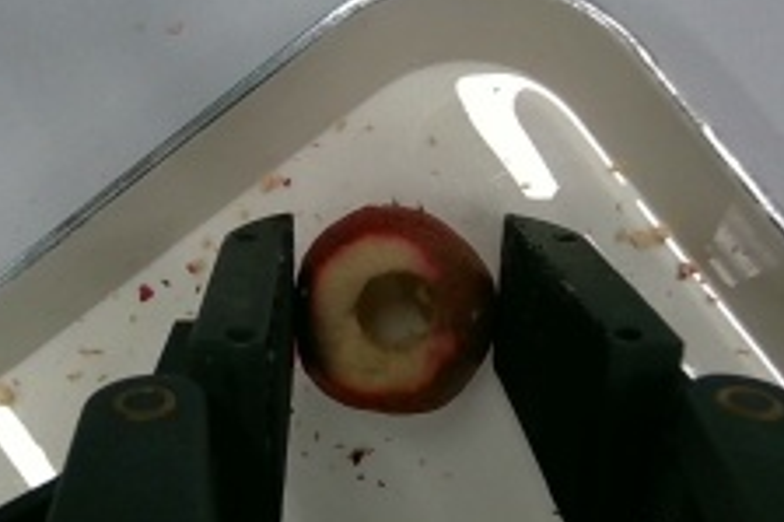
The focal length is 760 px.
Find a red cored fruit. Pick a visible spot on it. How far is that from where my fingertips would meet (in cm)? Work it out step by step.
Where the fingertips would meet: pixel (390, 282), depth ≈ 11.2 cm
Red cored fruit: pixel (397, 296), depth ≈ 8.7 cm
Ahead = object depth - fingertip depth = 8.7 - 11.2 = -2.5 cm
Right of the fingertips ≈ -0.1 cm
Down from the fingertips ≈ 0.0 cm
Straight-line distance = √(ahead² + right² + down²) = √((-2.5)² + (-0.1)² + 0.0²) = 2.5 cm
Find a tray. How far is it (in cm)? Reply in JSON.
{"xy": [470, 99], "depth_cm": 12.0}
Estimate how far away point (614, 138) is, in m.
0.113
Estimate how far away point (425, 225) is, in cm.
8.8
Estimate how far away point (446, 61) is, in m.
0.120
